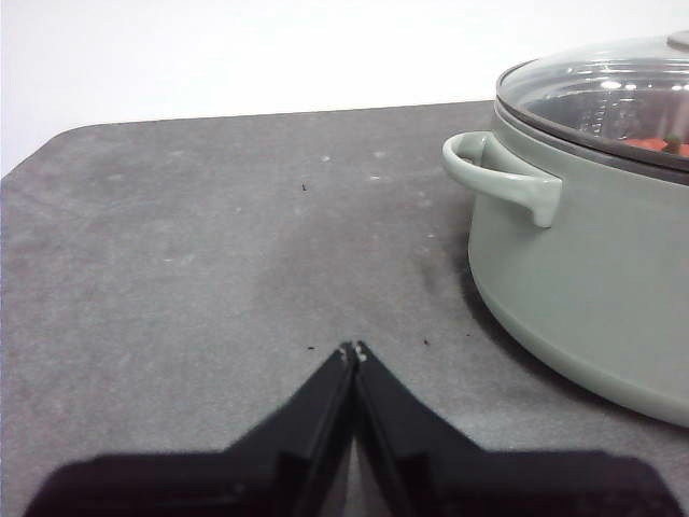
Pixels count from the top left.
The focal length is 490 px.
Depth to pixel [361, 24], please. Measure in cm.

69.3 centimeters

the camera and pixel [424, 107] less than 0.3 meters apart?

no

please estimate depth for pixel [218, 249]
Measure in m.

0.412 meters

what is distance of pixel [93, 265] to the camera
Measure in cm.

39.5 centimeters

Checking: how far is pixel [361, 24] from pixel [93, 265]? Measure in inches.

19.7 inches

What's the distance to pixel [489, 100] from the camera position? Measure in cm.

77.1 centimeters

